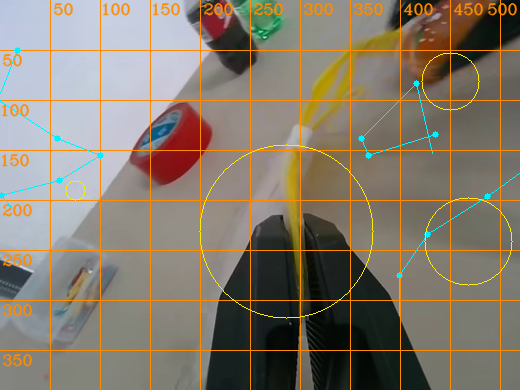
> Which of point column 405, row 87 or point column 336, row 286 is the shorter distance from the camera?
In the comparison between point column 405, row 87 and point column 336, row 286, the closer to the camera is point column 336, row 286.
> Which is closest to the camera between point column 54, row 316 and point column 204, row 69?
Of point column 54, row 316 and point column 204, row 69, the shallower in depth is point column 54, row 316.
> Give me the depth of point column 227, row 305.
Looking through the camera, point column 227, row 305 is about 64 millimetres away.
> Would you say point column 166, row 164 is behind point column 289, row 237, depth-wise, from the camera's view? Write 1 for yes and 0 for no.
1
